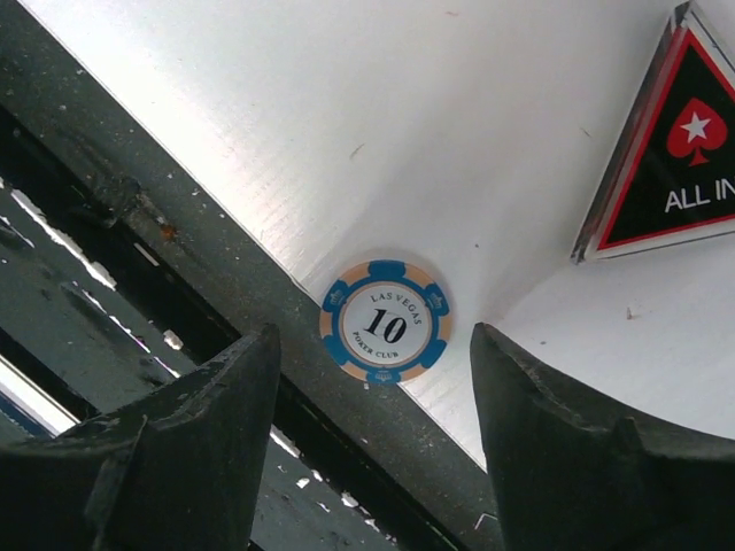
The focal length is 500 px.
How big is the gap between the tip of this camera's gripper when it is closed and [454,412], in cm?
4.0

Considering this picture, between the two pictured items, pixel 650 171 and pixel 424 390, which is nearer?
pixel 650 171

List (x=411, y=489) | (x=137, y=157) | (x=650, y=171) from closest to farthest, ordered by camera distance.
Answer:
1. (x=650, y=171)
2. (x=137, y=157)
3. (x=411, y=489)

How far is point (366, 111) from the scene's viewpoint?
136 millimetres

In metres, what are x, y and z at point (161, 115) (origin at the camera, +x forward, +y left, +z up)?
(0.139, 0.057, 0.045)

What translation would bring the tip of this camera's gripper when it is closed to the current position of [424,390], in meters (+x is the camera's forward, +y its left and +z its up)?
(0.010, -0.016, -0.020)

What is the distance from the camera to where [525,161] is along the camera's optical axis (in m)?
0.14

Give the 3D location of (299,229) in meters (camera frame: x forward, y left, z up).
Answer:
(0.147, 0.020, 0.014)

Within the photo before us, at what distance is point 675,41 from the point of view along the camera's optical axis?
12.1 centimetres

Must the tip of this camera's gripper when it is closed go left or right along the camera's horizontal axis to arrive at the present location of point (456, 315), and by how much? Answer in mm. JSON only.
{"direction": "right", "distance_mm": 25}

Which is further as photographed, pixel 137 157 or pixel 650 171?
pixel 137 157

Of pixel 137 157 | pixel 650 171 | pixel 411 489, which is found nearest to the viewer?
pixel 650 171

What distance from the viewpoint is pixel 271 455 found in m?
0.17

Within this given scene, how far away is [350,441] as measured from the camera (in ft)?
0.59

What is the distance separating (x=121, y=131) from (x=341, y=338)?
3.63 inches

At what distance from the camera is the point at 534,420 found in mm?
89

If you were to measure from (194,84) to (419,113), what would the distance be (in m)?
0.06

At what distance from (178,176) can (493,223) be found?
98 millimetres

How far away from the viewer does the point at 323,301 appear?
0.15 m

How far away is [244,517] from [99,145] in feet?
0.38

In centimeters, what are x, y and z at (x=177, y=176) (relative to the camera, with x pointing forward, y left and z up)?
(15.7, 5.9, 3.1)

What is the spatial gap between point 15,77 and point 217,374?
11.9cm

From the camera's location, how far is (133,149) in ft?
0.50

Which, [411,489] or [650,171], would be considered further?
[411,489]

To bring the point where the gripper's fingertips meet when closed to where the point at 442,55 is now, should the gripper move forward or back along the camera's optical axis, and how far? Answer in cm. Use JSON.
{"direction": "back", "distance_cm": 1.9}

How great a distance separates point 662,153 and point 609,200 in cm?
1.7

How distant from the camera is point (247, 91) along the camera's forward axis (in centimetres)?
13.6
